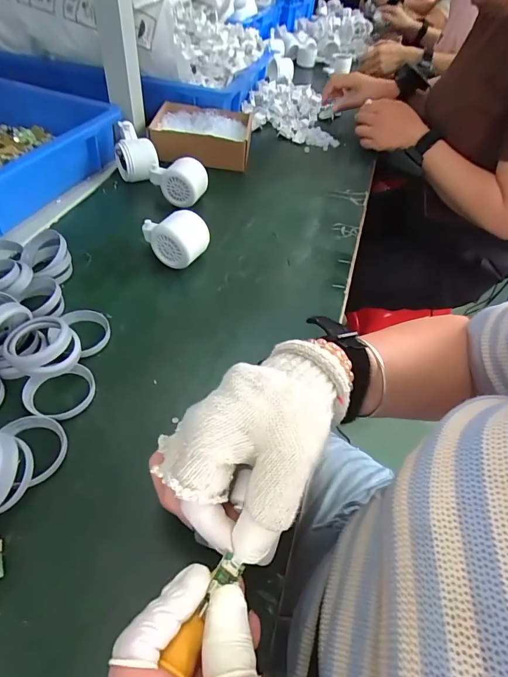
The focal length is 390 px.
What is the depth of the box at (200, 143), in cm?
71.1
